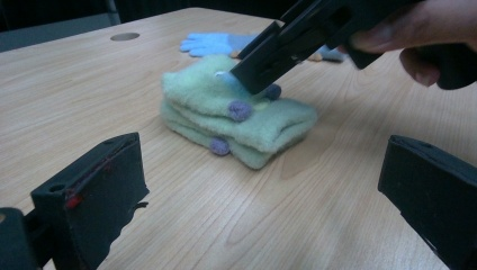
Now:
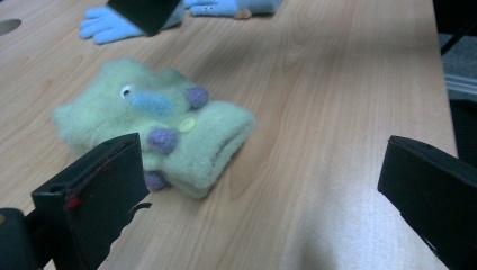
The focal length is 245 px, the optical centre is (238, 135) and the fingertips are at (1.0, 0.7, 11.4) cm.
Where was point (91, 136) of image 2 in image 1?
[187, 94]
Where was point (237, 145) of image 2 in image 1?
[299, 132]
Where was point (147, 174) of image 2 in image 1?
[217, 139]
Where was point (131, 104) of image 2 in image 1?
[222, 80]
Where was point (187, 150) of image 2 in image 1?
[258, 120]
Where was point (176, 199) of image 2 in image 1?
[233, 166]
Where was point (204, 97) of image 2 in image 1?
[278, 91]
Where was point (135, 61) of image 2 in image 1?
[229, 59]
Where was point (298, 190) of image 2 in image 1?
[344, 186]
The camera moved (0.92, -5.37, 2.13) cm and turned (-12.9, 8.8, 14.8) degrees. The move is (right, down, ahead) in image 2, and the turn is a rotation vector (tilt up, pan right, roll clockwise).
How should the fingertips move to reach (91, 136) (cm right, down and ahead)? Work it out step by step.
In image 1: (187, 94)
Lens distortion: small
Without the rotation = (187, 94) rotated by (12.9, -8.8, -14.8) degrees = (124, 53)
Parallax in y = 53 - 136 = -83 px
Pixels from centre = 53 - 135 = -82 px
Depth = (focal length * move down - pixels from centre * move ahead) / parallax = (245 * (-5.37) - (-82) * 2.13) / (-83) = (-1315.65 - (-174.66)) / (-83) = -1140.99 / (-83) = 13.7 cm
Right of the camera = (x - centre x) * depth / focal length = (91 - 238) * 13.7 / 245 = -8.2 cm
Down from the camera = (y - centre y) * depth / focal length = (136 - 135) * 13.7 / 245 = 0.1 cm
From the fingertips = (right, down, depth) - fingertips = (-8.2, 0.1, 13.7) - (1.0, 0.7, 11.4) = (-9.2, -0.6, 2.3) cm
If I closed now, would that point be between the fingertips? no
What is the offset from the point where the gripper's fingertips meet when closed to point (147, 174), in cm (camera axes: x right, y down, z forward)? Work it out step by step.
In image 1: (217, 139)
Lens distortion: small
Without the rotation = (217, 139) rotated by (12.9, -8.8, -14.8) degrees = (172, 94)
Parallax in y = 94 - 174 = -80 px
Pixels from centre = 94 - 135 = -41 px
Depth = (focal length * move down - pixels from centre * move ahead) / parallax = (245 * (-5.37) - (-41) * 2.13) / (-80) = (-1315.65 - (-87.33)) / (-80) = -1228.32 / (-80) = 15.4 cm
Right of the camera = (x - centre x) * depth / focal length = (147 - 238) * 15.4 / 245 = -5.7 cm
Down from the camera = (y - centre y) * depth / focal length = (174 - 135) * 15.4 / 245 = 2.5 cm
From the fingertips = (right, down, depth) - fingertips = (-5.7, 2.5, 15.4) - (1.0, 0.7, 11.4) = (-6.7, 1.8, 4.0) cm
If I closed now, would that point be between the fingertips? no
